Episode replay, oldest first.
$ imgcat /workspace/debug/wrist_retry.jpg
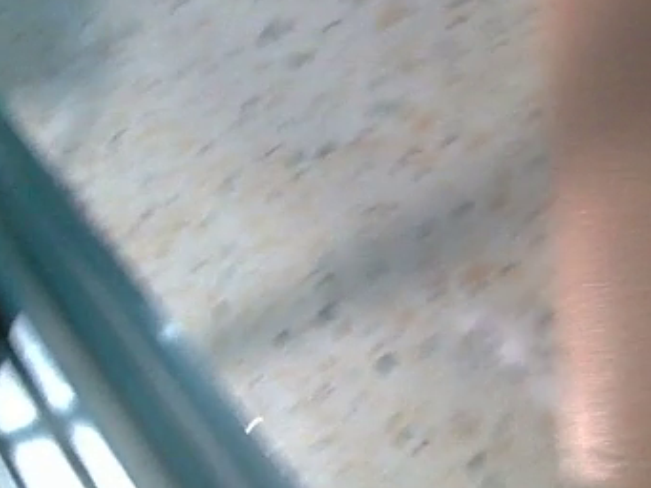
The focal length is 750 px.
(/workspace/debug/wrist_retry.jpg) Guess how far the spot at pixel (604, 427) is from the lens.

About 10.2 cm.

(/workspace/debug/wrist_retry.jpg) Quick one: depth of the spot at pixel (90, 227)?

About 20.9 cm.

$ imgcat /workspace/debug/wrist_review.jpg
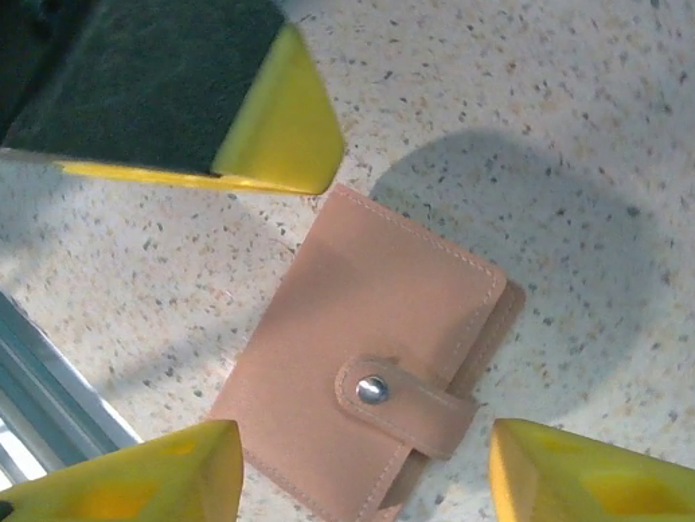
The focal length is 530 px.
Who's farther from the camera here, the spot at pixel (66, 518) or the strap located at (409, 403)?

The strap located at (409, 403).

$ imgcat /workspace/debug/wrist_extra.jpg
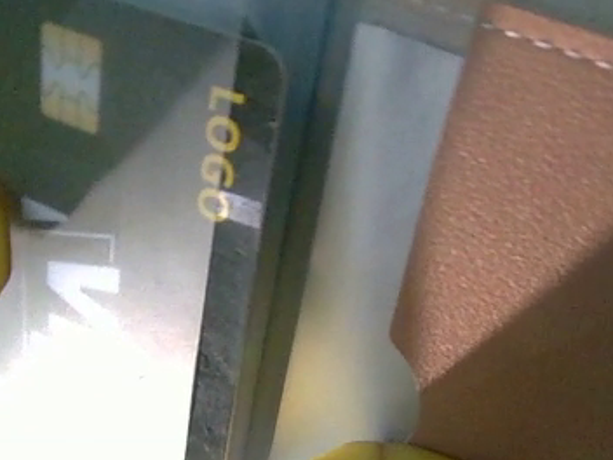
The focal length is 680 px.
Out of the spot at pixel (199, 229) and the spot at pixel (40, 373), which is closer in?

The spot at pixel (199, 229).

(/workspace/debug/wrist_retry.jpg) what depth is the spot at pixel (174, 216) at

About 17.7 cm.

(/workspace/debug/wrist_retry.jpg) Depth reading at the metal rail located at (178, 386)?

About 17.8 cm.

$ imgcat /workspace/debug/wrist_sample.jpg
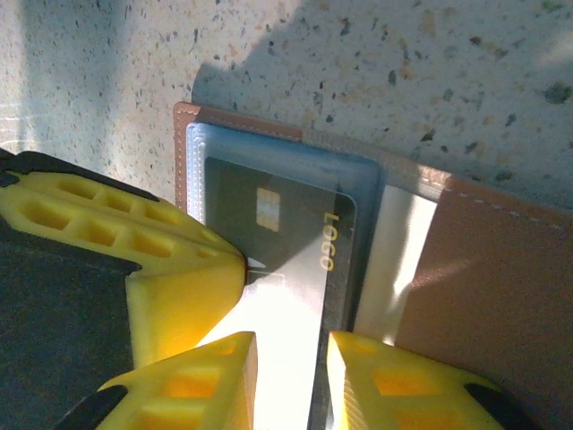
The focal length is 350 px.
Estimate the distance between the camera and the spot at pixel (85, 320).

About 7.4 cm.

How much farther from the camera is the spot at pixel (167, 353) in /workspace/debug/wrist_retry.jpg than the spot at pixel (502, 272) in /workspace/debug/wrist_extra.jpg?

10.8 cm.

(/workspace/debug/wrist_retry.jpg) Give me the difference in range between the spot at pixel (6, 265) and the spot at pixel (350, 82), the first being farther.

About 10.6 cm.

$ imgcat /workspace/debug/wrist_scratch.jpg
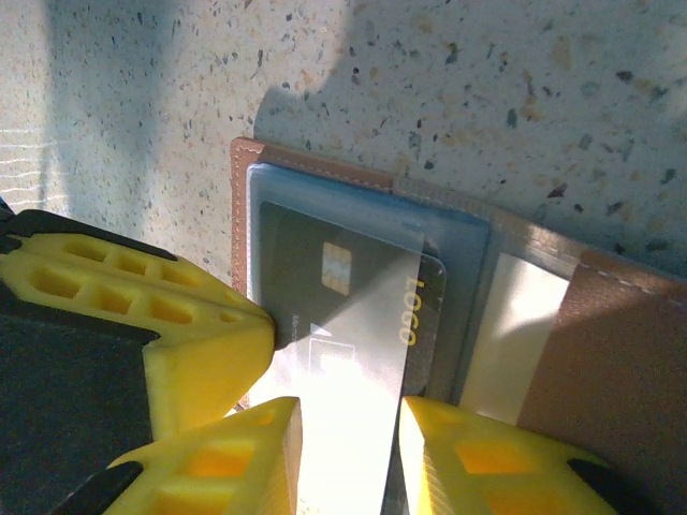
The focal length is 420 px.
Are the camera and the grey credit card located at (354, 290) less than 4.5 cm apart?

No.

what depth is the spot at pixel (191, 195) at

About 16.1 cm.

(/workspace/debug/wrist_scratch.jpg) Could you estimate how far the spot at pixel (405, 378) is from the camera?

About 9.1 cm.

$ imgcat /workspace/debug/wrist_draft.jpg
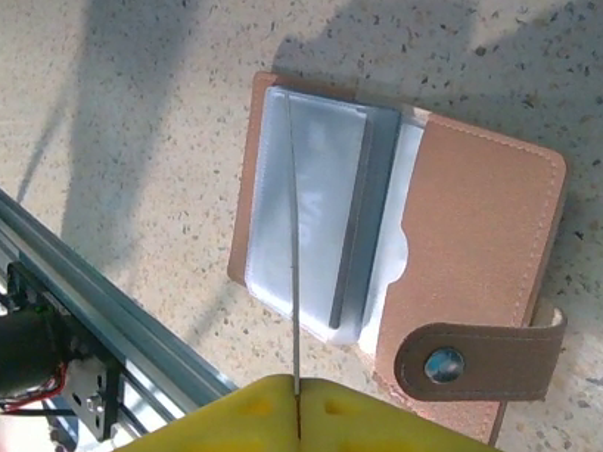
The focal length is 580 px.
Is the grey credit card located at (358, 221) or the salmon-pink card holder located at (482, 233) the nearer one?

The salmon-pink card holder.

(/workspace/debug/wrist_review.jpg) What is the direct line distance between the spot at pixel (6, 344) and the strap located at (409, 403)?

About 21.3 cm.

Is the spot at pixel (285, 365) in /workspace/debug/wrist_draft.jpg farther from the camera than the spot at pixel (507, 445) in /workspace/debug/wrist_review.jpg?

Yes.

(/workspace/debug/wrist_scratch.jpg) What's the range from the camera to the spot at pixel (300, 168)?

About 11.2 cm.

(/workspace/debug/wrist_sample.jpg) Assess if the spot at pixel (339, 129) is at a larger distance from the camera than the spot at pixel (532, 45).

Yes.

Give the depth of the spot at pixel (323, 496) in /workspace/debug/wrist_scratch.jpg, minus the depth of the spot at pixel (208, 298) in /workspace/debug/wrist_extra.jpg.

3.6 cm.

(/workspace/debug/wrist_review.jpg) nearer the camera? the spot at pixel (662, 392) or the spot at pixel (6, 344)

The spot at pixel (662, 392).

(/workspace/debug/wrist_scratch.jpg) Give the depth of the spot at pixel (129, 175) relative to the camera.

About 19.7 cm.

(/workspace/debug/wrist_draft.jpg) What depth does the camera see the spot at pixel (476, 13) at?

About 18.9 cm.

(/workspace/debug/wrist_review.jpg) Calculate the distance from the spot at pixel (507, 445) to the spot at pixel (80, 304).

About 22.5 cm.

